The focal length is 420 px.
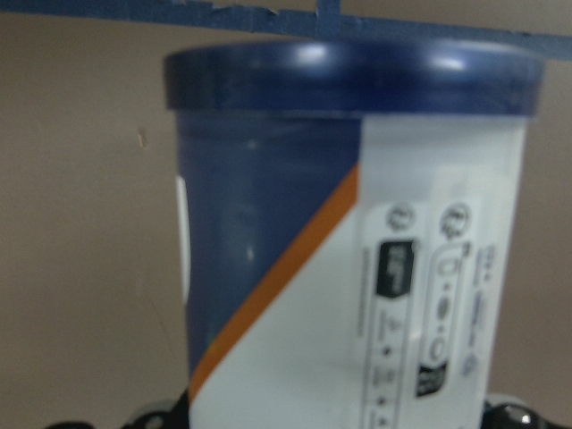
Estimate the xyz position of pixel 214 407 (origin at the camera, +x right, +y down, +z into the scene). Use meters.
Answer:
(-0.018, 0.048, 0.104)

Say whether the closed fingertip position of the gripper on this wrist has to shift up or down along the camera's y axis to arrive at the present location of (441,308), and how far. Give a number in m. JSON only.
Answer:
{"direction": "up", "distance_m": 0.023}

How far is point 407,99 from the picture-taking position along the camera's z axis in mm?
94

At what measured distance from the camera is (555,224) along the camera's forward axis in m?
0.183

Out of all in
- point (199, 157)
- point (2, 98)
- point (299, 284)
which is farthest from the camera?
point (2, 98)

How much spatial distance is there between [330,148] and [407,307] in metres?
0.048

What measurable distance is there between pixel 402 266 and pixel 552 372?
13.6cm

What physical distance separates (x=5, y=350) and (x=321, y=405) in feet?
0.503

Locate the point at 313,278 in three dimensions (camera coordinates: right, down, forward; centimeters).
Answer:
(0.6, 1.4, 9.6)

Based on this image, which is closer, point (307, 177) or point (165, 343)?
point (307, 177)

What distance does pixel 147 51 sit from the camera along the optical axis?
0.167 meters

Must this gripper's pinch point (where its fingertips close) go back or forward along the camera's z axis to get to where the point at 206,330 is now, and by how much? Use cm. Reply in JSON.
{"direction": "back", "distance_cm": 2.5}

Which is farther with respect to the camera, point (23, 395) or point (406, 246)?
point (23, 395)

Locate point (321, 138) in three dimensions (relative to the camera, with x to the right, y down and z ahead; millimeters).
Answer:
(8, -18, 94)

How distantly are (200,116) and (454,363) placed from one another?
143 mm

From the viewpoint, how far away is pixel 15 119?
0.167 metres

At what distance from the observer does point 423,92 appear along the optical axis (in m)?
0.098

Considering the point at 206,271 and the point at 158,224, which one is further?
the point at 158,224

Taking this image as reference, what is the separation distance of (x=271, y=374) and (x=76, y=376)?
0.127 metres

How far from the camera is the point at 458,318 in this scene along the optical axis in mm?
173

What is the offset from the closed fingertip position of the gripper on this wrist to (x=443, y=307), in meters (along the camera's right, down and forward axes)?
(0.047, -0.023, -0.003)

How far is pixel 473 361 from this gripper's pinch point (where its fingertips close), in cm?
8.0

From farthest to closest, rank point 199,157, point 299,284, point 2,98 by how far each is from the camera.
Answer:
point 2,98
point 199,157
point 299,284

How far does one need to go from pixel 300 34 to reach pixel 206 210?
0.086m

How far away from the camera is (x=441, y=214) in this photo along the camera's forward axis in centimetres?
14.3

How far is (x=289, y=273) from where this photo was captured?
0.106m

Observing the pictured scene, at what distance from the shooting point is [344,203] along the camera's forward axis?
4.06 inches
